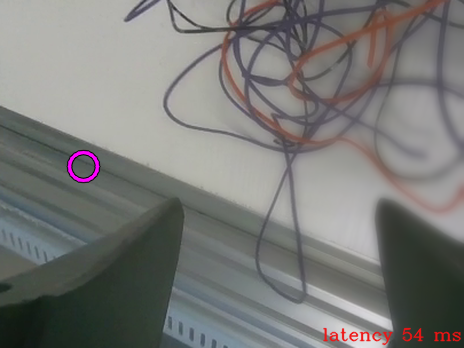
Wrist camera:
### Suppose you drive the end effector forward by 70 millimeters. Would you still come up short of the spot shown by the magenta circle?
Yes.

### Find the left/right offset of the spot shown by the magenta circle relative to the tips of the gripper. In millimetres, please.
left: 153

